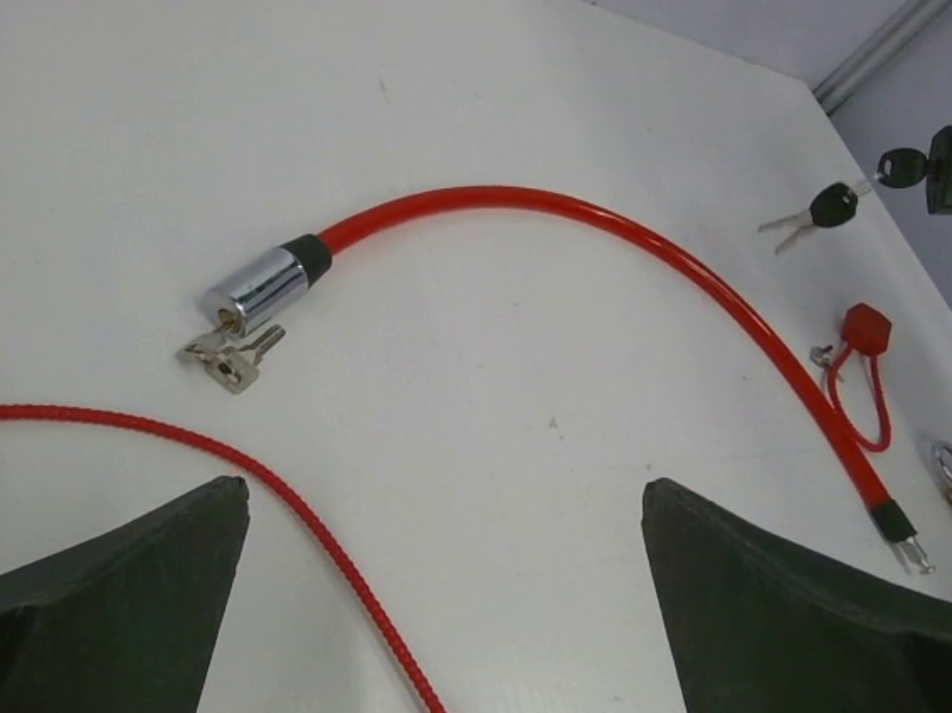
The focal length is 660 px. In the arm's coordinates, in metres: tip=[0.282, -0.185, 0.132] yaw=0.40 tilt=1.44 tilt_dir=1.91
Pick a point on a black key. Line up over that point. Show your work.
Black key: pixel (904, 167)
Where the gripper would land: (301, 616)
Gap right in the picture ≈ 0.270 m
Gap up in the picture ≈ 0.242 m
Picture right, in the arm's axes = (cos(yaw), sin(yaw)) = (cos(0.40), sin(0.40)) = (0.921, 0.389)
Picture up, in the arm's axes = (-sin(yaw), cos(yaw)) = (-0.389, 0.921)
Move = gap right · picture right + gap up · picture up = 0.270 · (0.921, 0.389) + 0.242 · (-0.389, 0.921) = (0.155, 0.328) m
Target = tip + move = (0.282, -0.185) + (0.155, 0.328) = (0.437, 0.143) m
Distance to move = √(0.155² + 0.328²) = 0.363 m
Already lined up (within 0.02 m)? 0.363 ≥ 0.02, so no
